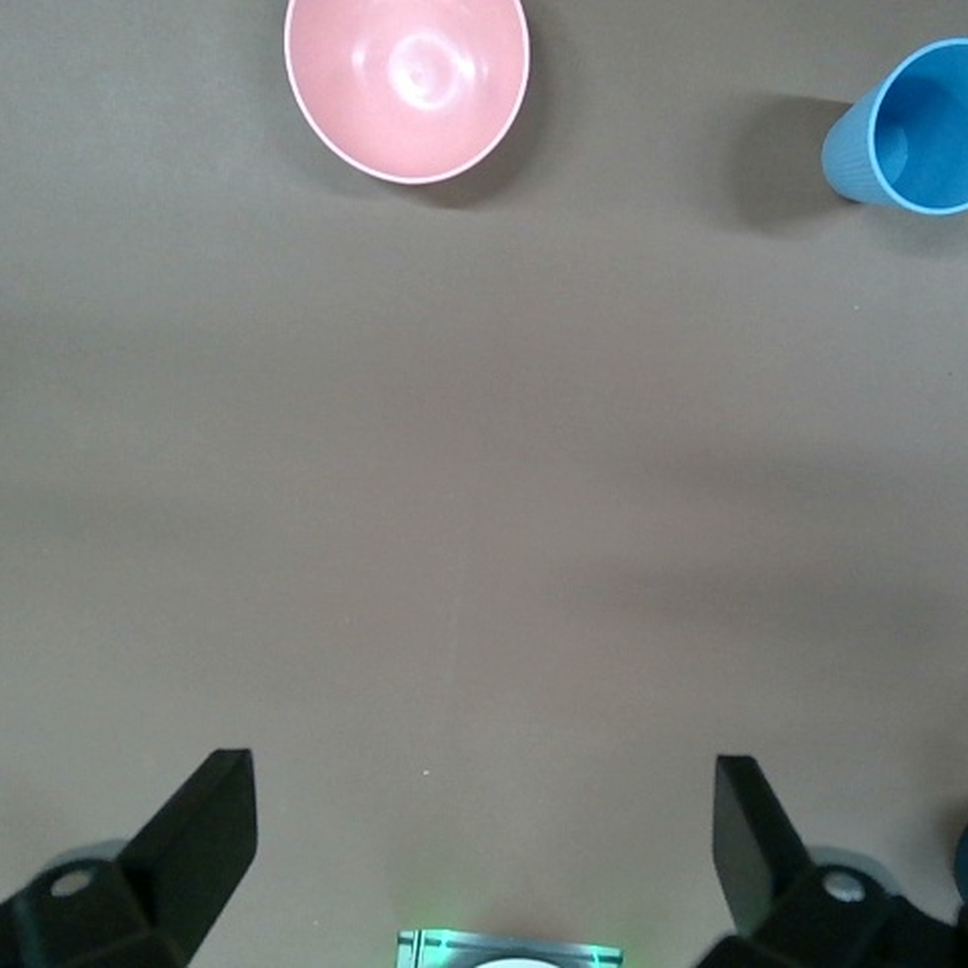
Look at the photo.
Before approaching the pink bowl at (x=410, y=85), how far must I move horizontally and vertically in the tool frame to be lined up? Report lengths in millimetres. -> Left: 66 mm / up: 265 mm.
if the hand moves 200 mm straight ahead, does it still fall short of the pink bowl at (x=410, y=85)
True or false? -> True.
